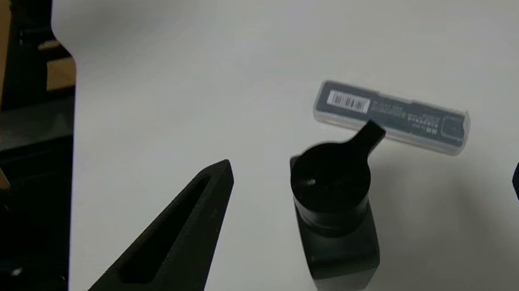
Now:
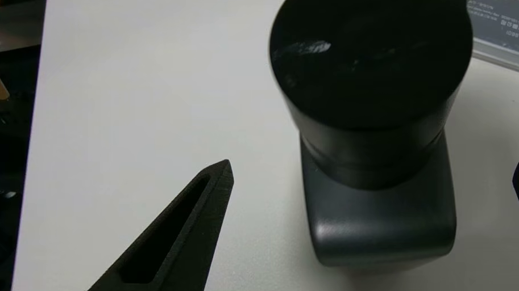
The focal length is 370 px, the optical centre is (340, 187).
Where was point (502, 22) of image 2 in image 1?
[408, 118]
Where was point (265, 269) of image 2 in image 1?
out of view
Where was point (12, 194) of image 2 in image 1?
[18, 271]
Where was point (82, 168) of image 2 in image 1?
[115, 242]
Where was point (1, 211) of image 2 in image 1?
[7, 288]
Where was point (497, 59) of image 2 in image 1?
[408, 141]
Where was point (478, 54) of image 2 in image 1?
[395, 139]
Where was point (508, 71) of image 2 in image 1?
[416, 148]
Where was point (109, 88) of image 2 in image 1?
[131, 180]
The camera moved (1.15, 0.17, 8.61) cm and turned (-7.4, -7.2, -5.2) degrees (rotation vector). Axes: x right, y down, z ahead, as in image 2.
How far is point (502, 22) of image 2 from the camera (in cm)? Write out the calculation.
In image 1: (408, 118)
Lens distortion: small
With the camera's turn undone = (408, 118) rotated by (7.4, 7.2, 5.2) degrees = (469, 73)
Disparity in y = 73 − 22 = 51 px
Pixels from centre = 73 − 187 = -114 px
Depth = (focal length × move down − pixels from centre × move ahead) ÷ disparity = (370 × 0.17 − (-114) × 8.61) ÷ 51 = (62.9 − (-981.54)) ÷ 51 = 1044.44 ÷ 51 = 20.5 cm
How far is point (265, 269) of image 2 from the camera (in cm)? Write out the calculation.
In image 1: out of view, so can't triangulate
Estimated depth ≈ 18.2 cm
